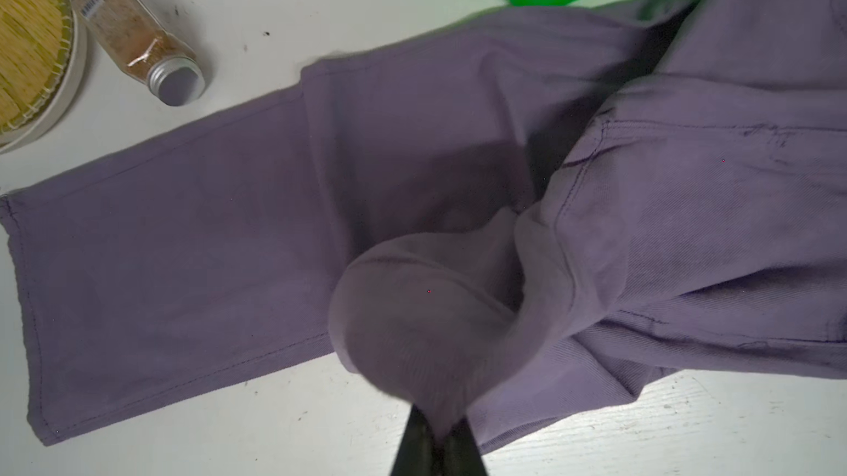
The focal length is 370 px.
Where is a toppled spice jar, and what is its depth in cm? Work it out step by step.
Position in the image: (151, 55)
Opposite edges: (116, 63), (159, 22)
Apparent size = sqrt((159 - 116)^2 + (63 - 22)^2) = 59 px
True size: about 4.8 cm
Depth = focal length * true size / apparent size = 370 * 4.8 / 59 = 30.1 cm
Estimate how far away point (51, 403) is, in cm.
32.7
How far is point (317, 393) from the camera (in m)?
0.309
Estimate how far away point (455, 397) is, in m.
0.091
